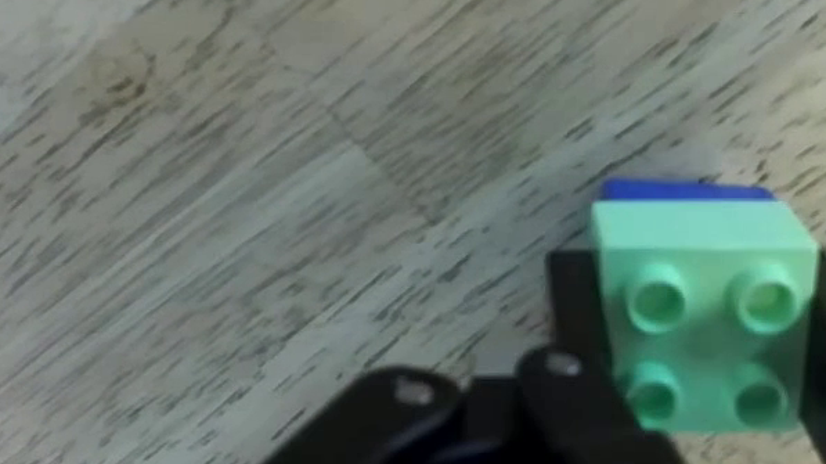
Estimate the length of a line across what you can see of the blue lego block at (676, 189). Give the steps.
Real span: about 3.0 cm
Endpoints: (601, 189), (768, 189)
Apparent span = 768 - 601 = 167 px
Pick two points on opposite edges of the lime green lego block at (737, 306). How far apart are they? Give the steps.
Real span: about 3.1 cm
Endpoints: (603, 306), (811, 306)
Apparent span = 811 - 603 = 208 px
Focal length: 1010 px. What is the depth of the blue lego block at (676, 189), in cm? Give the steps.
Depth = focal length * real span / apparent span = 1010 * 3.0 / 167 = 18.1 cm
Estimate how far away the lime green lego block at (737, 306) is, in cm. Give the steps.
Depth = focal length * real span / apparent span = 1010 * 3.1 / 208 = 15.1 cm
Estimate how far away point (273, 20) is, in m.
0.174
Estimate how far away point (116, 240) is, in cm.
18.8
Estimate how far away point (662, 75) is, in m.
0.179
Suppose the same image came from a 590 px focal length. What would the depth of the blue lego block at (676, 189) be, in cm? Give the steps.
Depth = focal length * real span / apparent span = 590 * 3.0 / 167 = 10.6 cm
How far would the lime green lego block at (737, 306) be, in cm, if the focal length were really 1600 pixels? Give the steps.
Depth = focal length * real span / apparent span = 1600 * 3.1 / 208 = 23.8 cm
